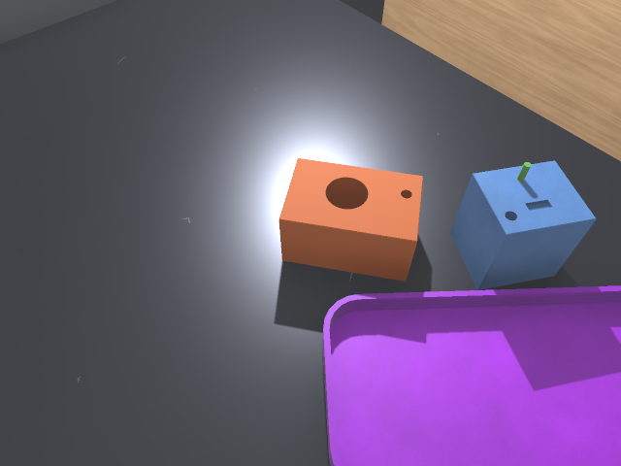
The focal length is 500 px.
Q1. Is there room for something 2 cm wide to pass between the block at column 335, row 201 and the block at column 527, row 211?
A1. Yes

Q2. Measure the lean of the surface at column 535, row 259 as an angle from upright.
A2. Roughly 0 deg

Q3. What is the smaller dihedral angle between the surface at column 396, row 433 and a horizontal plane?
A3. Roughly 0 deg

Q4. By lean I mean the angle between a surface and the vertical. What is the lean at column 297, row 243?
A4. Roughly 0 deg

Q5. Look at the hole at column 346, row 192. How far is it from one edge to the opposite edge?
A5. Roughly 3 cm

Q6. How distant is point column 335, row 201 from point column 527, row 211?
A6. Roughly 14 cm

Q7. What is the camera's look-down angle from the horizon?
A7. Roughly 53 deg

